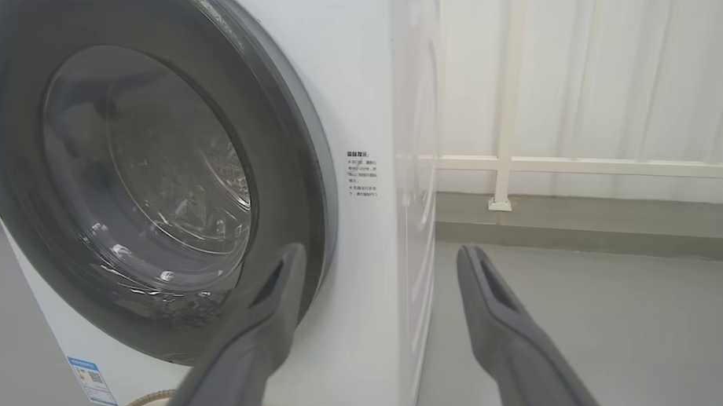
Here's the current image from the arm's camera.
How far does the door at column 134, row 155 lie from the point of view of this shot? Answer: It's 494 mm away.
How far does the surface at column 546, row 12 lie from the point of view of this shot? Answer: It's 1103 mm away.
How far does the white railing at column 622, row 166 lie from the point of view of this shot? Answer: It's 1159 mm away.
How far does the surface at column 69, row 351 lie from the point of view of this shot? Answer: It's 638 mm away.
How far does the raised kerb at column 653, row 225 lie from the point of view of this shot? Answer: It's 1100 mm away.
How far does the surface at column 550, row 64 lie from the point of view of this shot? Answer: It's 1146 mm away.
